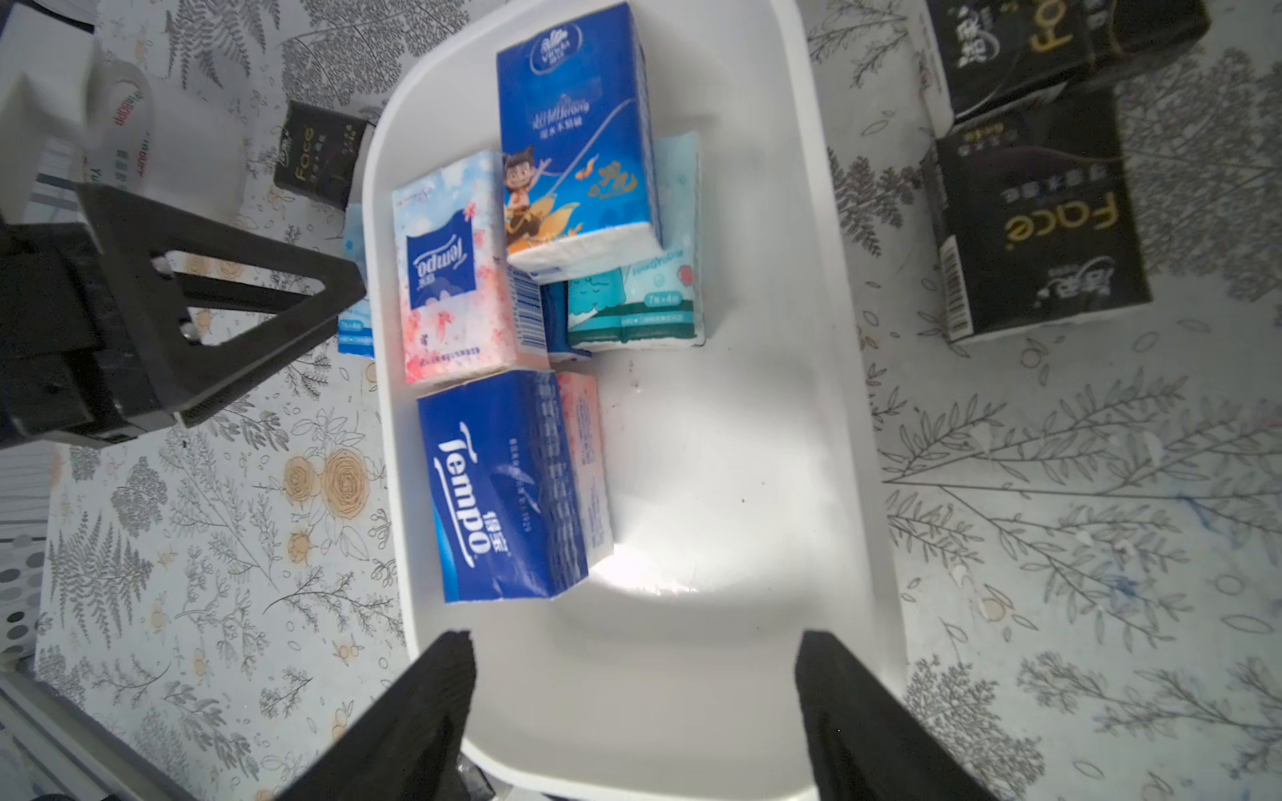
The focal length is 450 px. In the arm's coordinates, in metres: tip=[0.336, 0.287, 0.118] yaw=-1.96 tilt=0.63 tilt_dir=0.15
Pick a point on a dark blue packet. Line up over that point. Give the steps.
Dark blue packet: at (506, 486)
Going straight down, the gripper lands at: (720, 548)
Error right in the image ≈ -0.061 m
Error up in the image ≈ 0.027 m
Image right, in the arm's axes = (cos(yaw), sin(yaw)) = (cos(-1.96), sin(-1.96)) = (-0.379, -0.925)
Image up, in the arm's axes = (-sin(yaw), cos(yaw)) = (0.925, -0.379)
Move = error right × image right + error up × image up = -0.061 × (-0.379, -0.925) + 0.027 × (0.925, -0.379) = (0.048, 0.046) m
Goal = tip + move = (0.336, 0.287) + (0.048, 0.046) = (0.384, 0.333) m
Length of the move = √(0.048² + 0.046²) = 0.066 m
Lined up before the move (within 0.02 m)? 0.066 ≥ 0.02, so no
